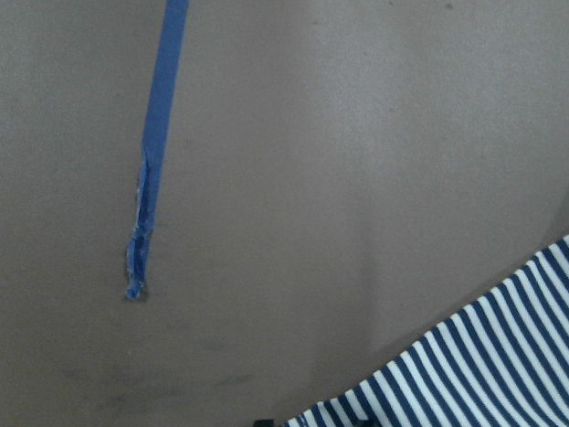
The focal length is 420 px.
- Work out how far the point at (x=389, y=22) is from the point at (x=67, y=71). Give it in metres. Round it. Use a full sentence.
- Taking depth into account, the point at (x=389, y=22) and the point at (x=67, y=71) are 0.14 m apart.
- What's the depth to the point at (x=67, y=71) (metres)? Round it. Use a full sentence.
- In camera coordinates, the point at (x=67, y=71) has a depth of 0.18 m.
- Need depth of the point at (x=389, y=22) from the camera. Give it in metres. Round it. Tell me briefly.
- The depth of the point at (x=389, y=22) is 0.19 m.
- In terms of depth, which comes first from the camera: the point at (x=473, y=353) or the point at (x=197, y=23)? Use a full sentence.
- Out of the point at (x=473, y=353) and the point at (x=197, y=23), closest to the camera is the point at (x=473, y=353).
